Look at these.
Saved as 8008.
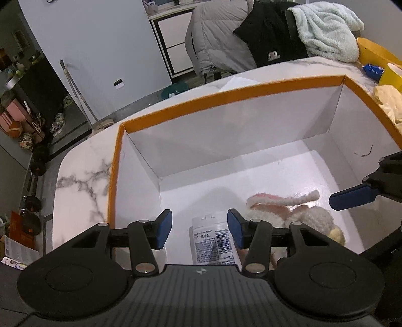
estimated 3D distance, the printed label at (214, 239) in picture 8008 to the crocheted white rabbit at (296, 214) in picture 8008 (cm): 9
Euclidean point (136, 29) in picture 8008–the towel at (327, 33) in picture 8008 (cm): 141
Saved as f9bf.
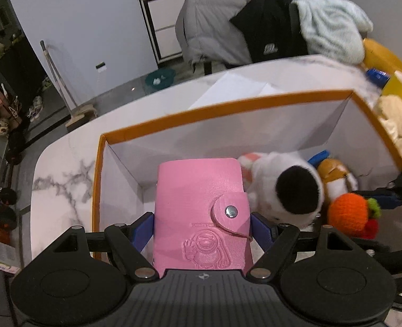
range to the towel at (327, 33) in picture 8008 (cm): 37
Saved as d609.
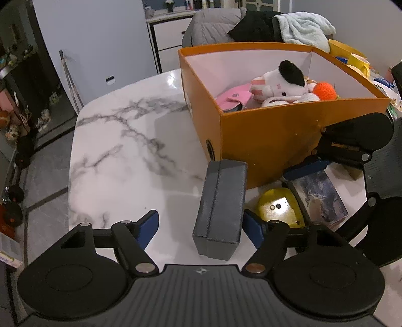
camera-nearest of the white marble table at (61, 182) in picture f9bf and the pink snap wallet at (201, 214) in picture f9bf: pink snap wallet
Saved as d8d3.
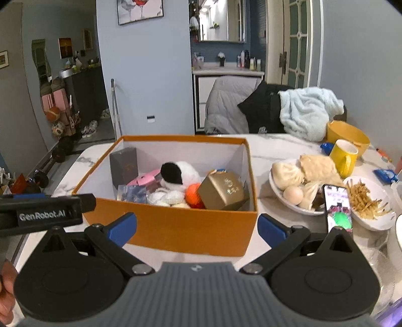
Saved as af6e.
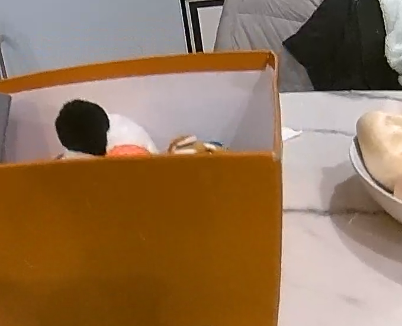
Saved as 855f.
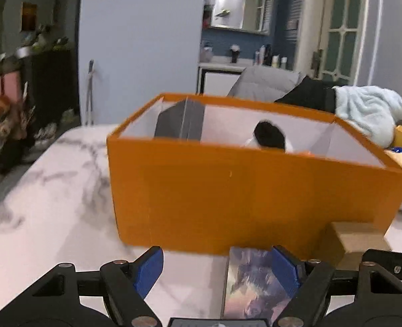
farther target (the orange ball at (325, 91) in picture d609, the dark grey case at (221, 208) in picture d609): orange ball
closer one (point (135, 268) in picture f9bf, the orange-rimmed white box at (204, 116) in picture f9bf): point (135, 268) in picture f9bf
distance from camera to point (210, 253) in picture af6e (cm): 18
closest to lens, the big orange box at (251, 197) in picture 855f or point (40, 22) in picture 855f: big orange box at (251, 197) in picture 855f
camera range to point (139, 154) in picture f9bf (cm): 20
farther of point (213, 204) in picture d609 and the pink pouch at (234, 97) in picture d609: pink pouch at (234, 97) in picture d609
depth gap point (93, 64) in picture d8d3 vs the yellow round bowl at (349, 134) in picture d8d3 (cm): 216
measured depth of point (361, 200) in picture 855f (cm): 19
